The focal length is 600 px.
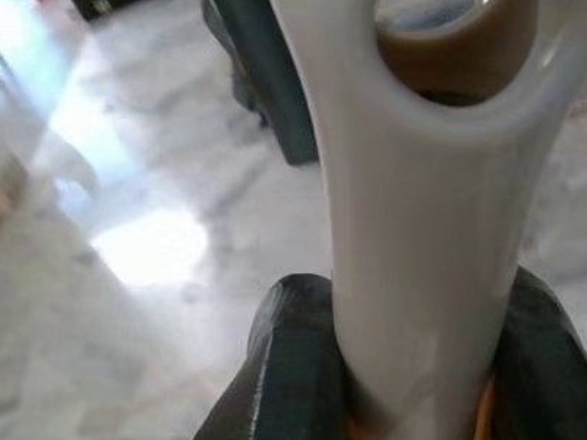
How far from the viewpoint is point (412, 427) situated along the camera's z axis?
2.80 inches

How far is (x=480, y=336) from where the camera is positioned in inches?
2.63

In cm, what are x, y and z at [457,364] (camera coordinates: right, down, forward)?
(1.9, 1.7, 6.7)

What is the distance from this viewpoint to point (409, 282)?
6.2cm

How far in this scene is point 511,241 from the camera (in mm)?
65

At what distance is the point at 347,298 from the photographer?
0.221 feet

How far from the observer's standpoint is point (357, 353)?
0.233ft

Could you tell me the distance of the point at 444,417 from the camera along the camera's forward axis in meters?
0.070

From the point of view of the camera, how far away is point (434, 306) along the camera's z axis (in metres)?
0.062

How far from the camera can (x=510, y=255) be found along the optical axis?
6.5 centimetres
